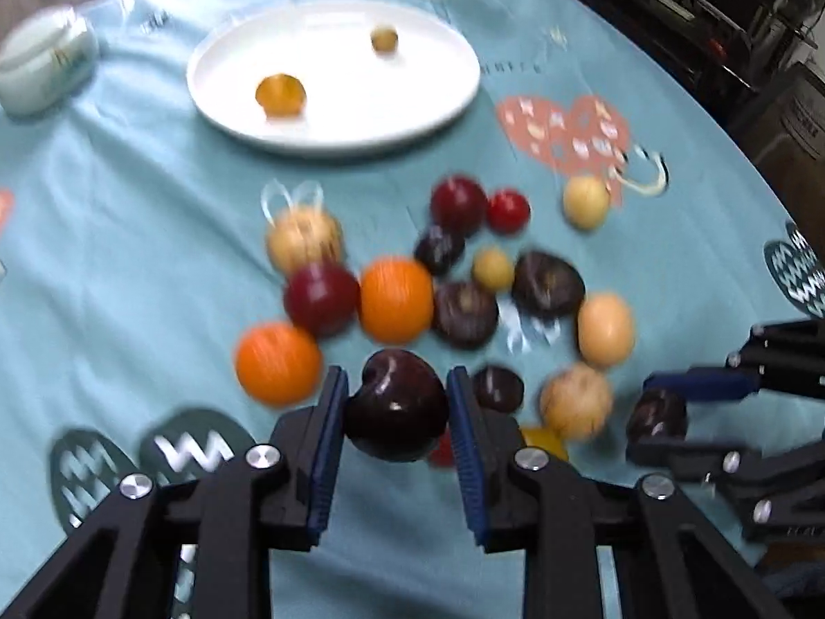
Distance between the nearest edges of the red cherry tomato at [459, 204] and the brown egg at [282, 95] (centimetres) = 13.0
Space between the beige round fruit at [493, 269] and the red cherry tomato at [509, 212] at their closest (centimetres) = 2.3
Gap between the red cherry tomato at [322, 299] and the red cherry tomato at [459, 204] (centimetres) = 7.1
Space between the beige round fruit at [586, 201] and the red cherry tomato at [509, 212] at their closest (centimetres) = 3.5
